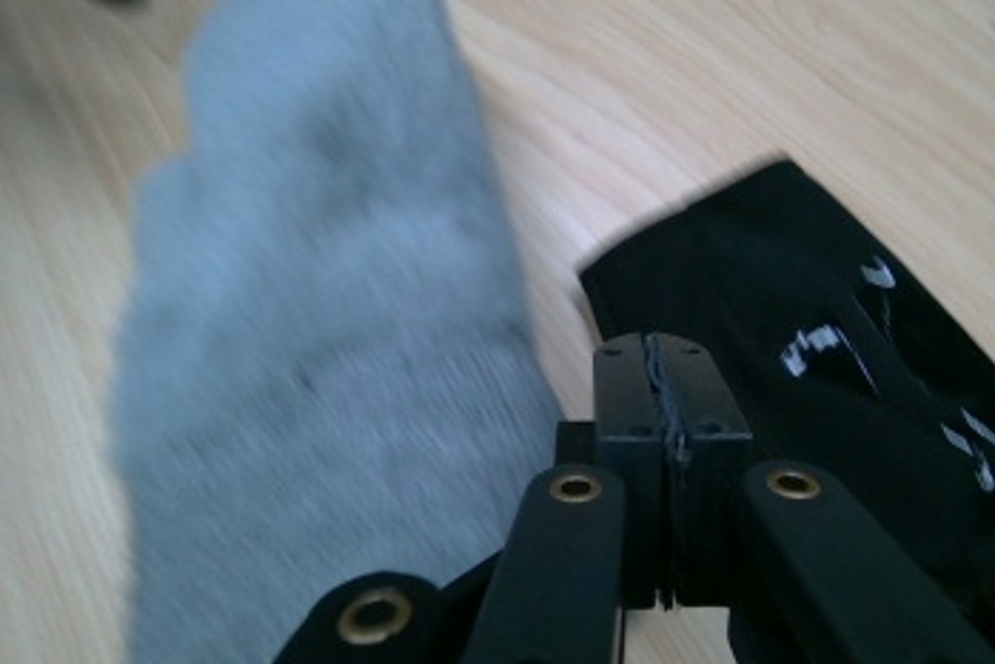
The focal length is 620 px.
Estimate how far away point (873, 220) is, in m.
0.215
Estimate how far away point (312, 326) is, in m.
0.179
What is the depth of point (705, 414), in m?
0.081
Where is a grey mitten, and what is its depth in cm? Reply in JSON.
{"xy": [283, 360], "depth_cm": 17.6}
